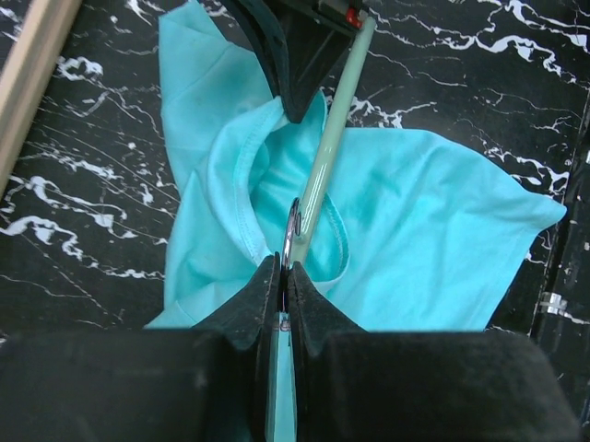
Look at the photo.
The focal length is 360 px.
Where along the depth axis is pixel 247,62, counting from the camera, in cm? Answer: 35.1 cm
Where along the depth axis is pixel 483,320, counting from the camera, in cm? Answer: 36.1 cm
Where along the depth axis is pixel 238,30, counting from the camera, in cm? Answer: 37.6 cm
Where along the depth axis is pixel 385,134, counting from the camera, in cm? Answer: 36.3 cm
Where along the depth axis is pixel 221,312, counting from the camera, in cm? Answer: 9.1 cm
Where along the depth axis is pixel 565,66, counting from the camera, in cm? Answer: 38.4 cm
